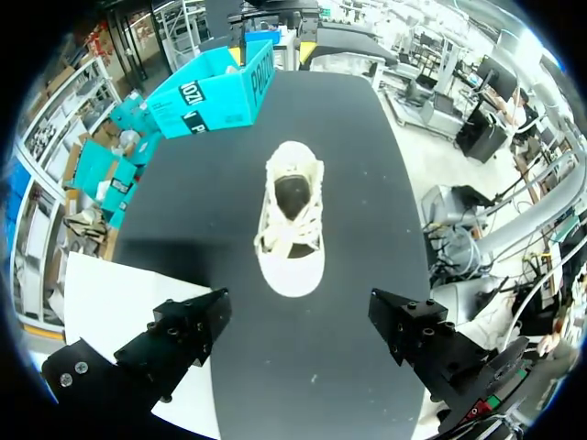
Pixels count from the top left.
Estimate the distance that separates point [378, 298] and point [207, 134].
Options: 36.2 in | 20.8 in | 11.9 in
20.8 in
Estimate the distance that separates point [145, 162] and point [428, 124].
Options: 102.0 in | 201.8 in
102.0 in
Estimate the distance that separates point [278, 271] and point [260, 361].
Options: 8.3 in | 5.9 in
5.9 in
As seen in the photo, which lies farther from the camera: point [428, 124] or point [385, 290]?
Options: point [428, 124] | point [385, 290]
point [428, 124]
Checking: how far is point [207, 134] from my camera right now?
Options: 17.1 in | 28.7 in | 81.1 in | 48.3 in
17.1 in
